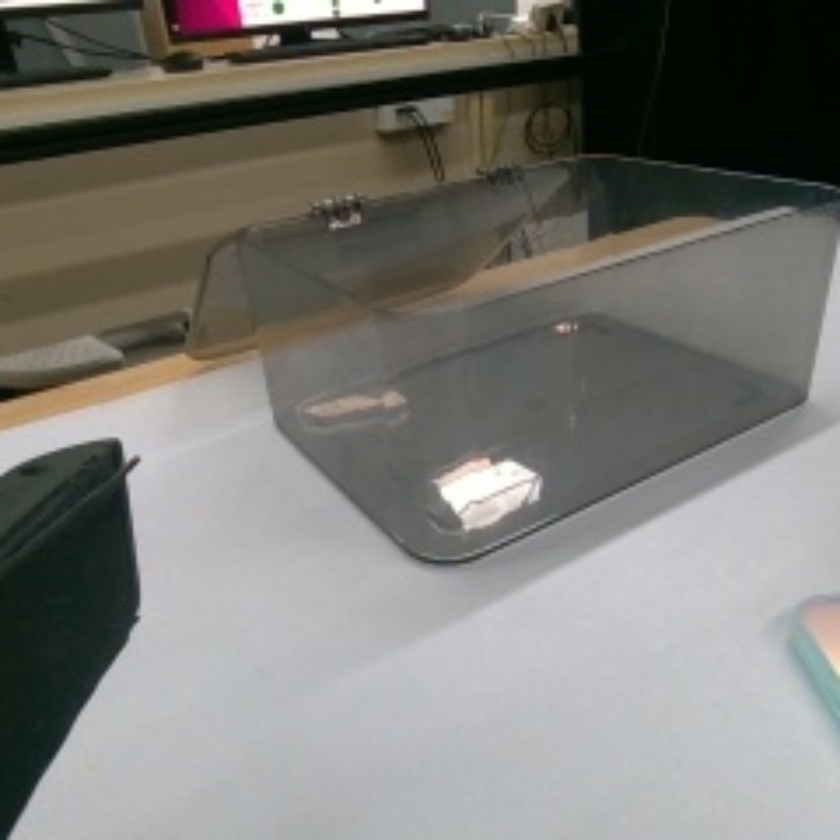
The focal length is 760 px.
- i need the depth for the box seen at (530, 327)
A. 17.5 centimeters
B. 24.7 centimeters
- B
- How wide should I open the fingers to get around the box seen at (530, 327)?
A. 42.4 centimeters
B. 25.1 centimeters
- B
